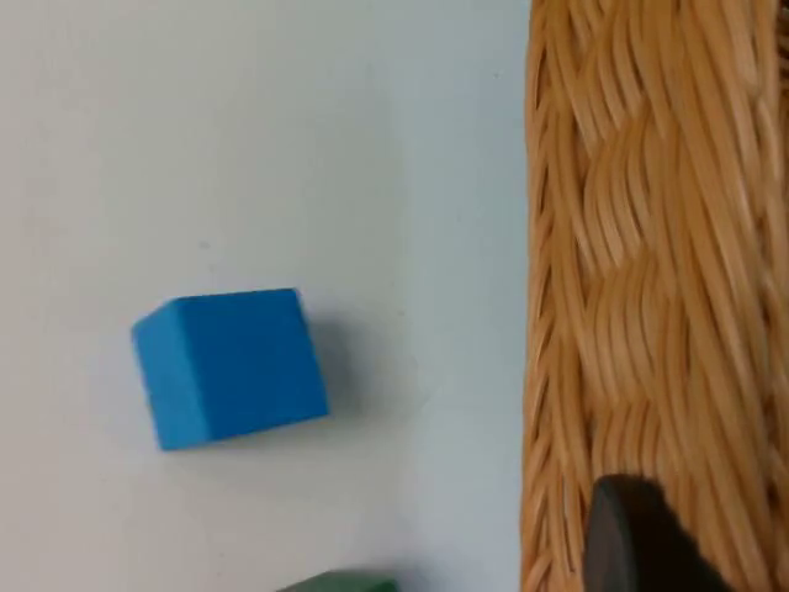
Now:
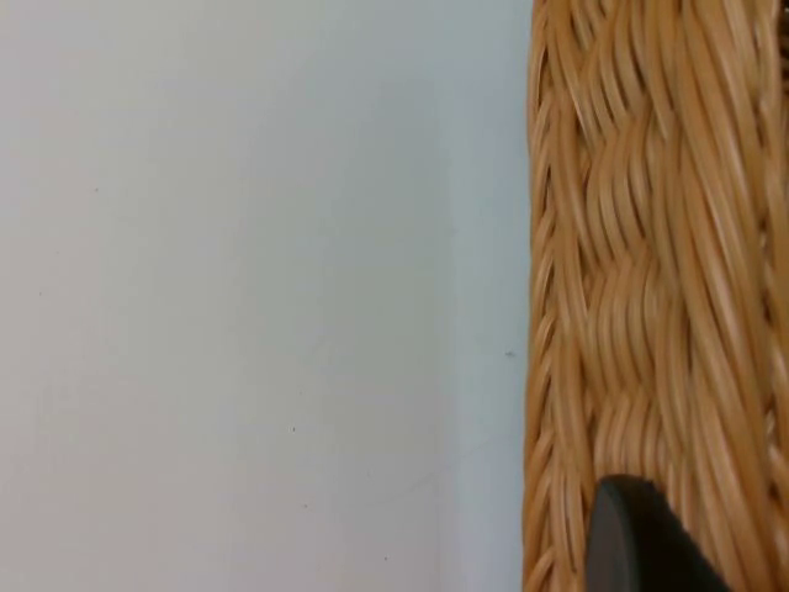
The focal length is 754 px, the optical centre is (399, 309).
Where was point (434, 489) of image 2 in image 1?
out of view
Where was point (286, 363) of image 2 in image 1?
out of view
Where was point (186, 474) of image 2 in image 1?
out of view
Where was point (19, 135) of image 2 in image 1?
out of view
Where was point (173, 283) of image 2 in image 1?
out of view
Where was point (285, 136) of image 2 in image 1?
out of view
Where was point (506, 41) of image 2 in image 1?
out of view
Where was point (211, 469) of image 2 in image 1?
out of view
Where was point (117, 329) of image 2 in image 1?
out of view
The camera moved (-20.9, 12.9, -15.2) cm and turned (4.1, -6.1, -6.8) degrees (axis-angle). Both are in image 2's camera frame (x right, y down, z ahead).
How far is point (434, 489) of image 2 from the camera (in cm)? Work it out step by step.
Same point in image 1: out of view, so can't triangulate
Depth ≈ 34.1 cm
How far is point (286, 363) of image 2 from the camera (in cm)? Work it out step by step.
Same point in image 1: out of view, so can't triangulate
Depth ≈ 31.7 cm
